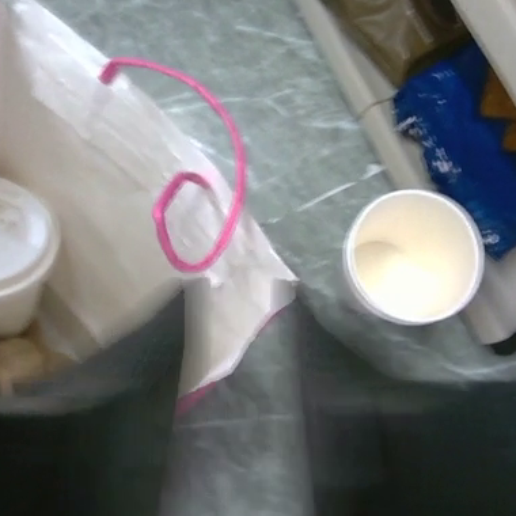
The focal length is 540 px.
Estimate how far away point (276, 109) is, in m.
0.51
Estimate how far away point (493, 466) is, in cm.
3.2
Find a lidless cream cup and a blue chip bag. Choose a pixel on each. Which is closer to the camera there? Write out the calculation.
Lidless cream cup: at (412, 258), depth ≈ 35.7 cm
Blue chip bag: at (481, 141), depth ≈ 43.5 cm
Comparison: 35.7 < 43.5
Closer: lidless cream cup
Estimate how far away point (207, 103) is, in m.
0.51
